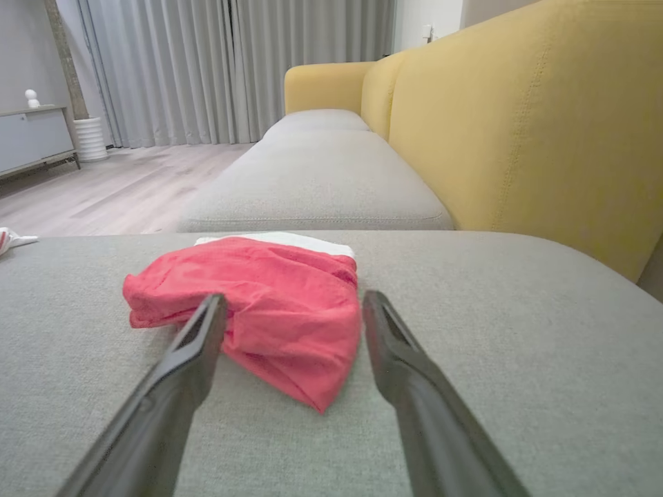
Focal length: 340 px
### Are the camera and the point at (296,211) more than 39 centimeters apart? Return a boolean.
True

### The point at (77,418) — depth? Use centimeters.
18.9 centimeters.

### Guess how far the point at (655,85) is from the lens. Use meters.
0.512 meters.

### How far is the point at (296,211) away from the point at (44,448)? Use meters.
0.528 meters.

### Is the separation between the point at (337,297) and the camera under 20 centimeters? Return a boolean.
False

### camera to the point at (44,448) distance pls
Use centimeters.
17.2 centimeters.

